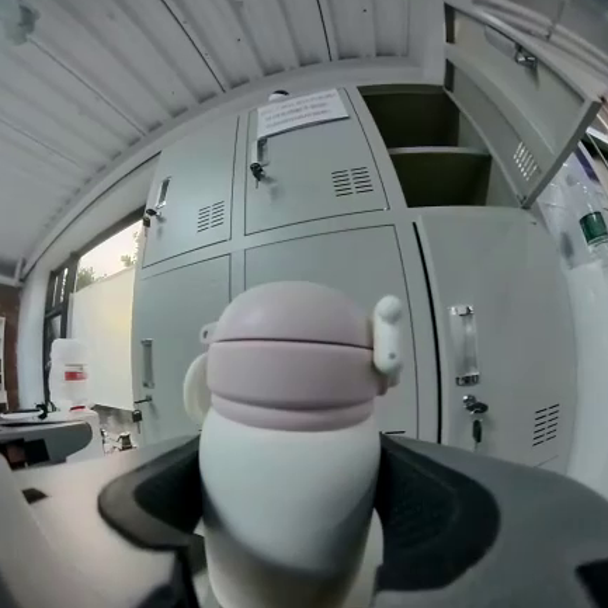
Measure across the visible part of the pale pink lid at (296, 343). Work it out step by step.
Physical size ≈ 4.1 cm
Edge pixels: (296, 282), (296, 430)
Size in the image = 430 - 282 = 148 px
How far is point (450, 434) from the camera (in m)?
0.237
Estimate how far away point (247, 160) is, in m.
0.389
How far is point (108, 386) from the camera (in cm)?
152.6
